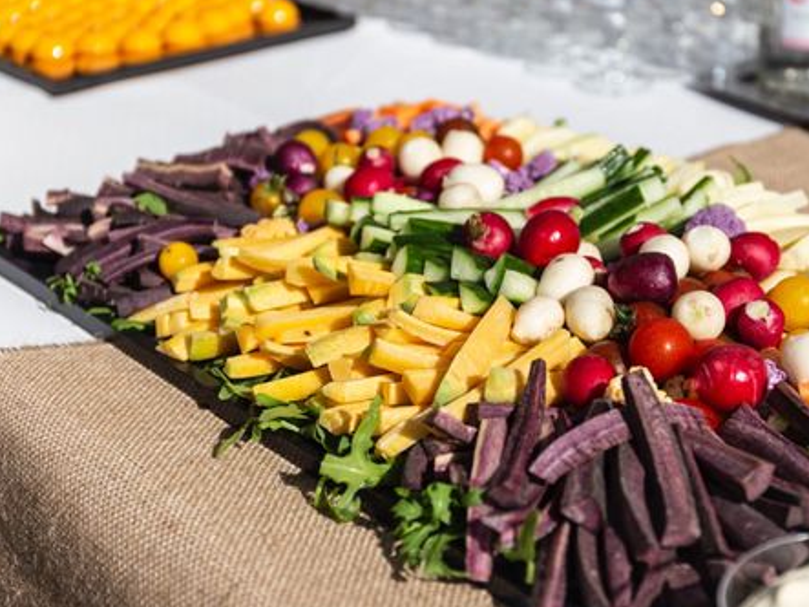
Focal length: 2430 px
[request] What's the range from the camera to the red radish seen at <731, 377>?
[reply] approximately 1.022 m
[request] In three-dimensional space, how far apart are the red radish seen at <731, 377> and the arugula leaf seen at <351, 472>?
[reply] approximately 0.164 m
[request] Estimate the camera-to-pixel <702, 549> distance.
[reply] approximately 0.932 m
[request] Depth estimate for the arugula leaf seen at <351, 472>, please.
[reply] approximately 1.011 m
